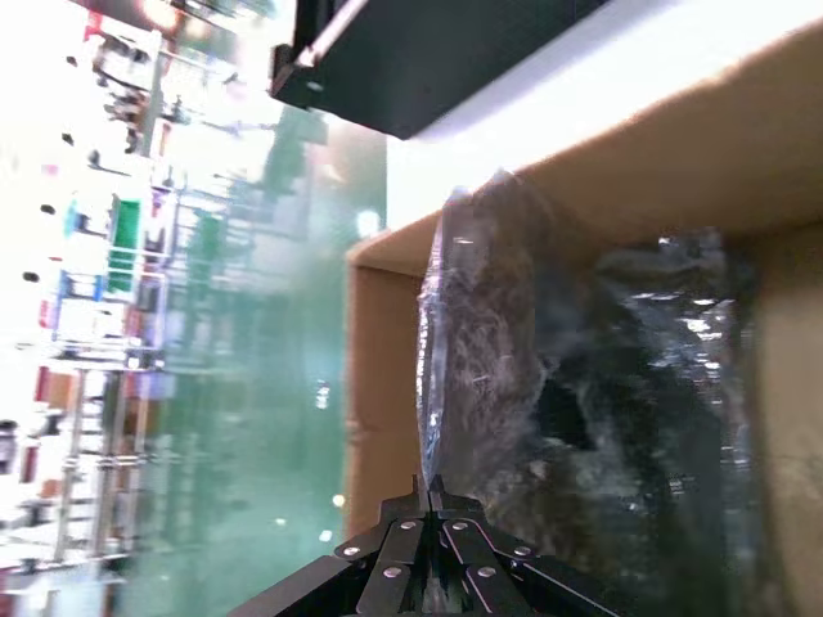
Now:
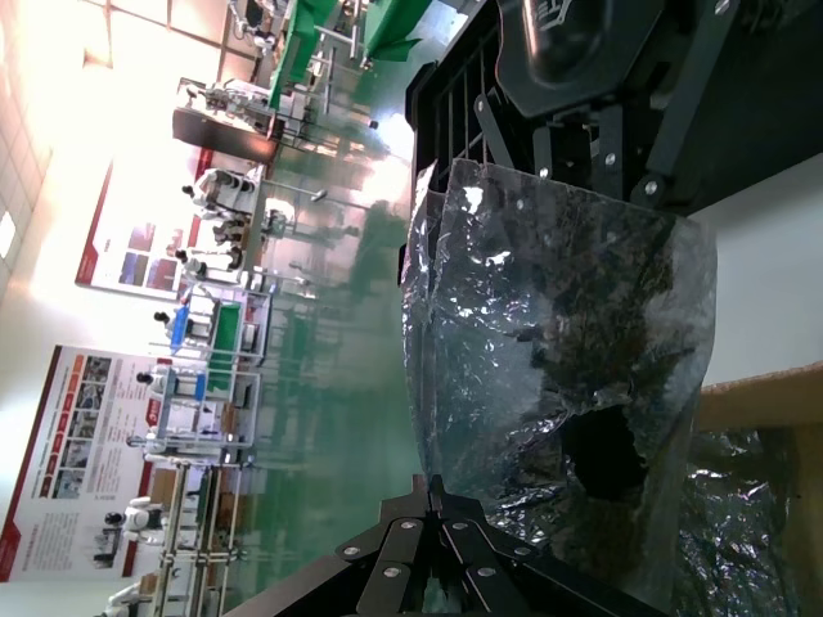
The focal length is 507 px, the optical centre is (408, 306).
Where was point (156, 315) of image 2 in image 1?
[42, 207]
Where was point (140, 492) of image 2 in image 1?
[35, 398]
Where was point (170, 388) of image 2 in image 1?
[62, 289]
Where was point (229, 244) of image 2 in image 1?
[124, 127]
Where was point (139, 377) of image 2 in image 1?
[26, 276]
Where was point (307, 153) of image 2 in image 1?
[216, 27]
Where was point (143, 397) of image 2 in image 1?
[32, 298]
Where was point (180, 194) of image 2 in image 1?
[63, 64]
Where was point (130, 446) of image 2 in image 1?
[18, 350]
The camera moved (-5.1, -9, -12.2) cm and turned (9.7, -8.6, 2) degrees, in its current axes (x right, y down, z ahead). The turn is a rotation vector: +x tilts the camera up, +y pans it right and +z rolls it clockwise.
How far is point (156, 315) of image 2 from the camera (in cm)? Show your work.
Match in image 1: (42, 207)
Lens distortion: small
With the camera's turn undone = (42, 207) rotated by (-9.7, 8.6, -2) degrees = (150, 309)
Shift in x = 150 − 156 = -6 px, too small to triangulate
Estimated depth ≈ 635.9 cm
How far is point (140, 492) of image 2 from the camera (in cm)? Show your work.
Match in image 1: (35, 398)
Lens distortion: small
With the camera's turn undone = (35, 398) rotated by (-9.7, 8.6, -2) degrees = (132, 489)
Shift in x = 132 − 140 = -8 px, too small to triangulate
Estimated depth ≈ 635.0 cm
